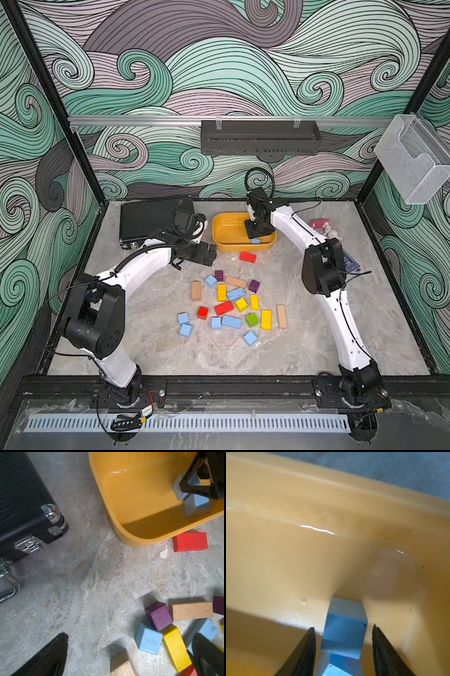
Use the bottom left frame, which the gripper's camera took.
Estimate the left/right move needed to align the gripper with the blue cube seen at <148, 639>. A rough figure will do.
3 cm right

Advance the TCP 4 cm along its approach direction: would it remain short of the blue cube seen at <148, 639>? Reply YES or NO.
YES

